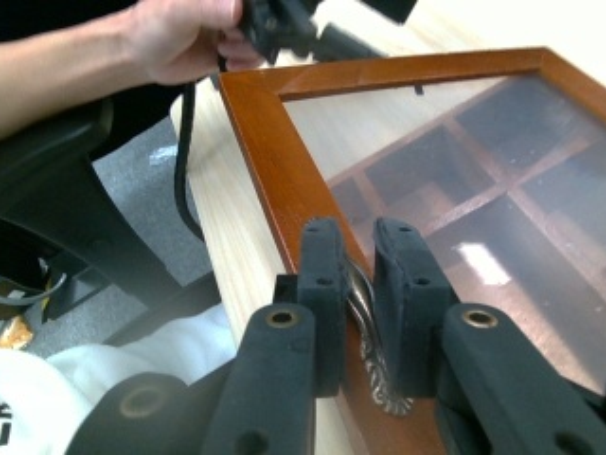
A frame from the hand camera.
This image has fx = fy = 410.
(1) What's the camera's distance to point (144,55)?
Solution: roughly 12 inches
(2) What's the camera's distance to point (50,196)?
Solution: roughly 16 inches
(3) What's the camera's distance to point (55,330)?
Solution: roughly 61 inches
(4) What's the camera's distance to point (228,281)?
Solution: roughly 13 inches
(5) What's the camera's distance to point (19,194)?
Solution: roughly 15 inches
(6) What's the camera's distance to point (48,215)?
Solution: roughly 17 inches
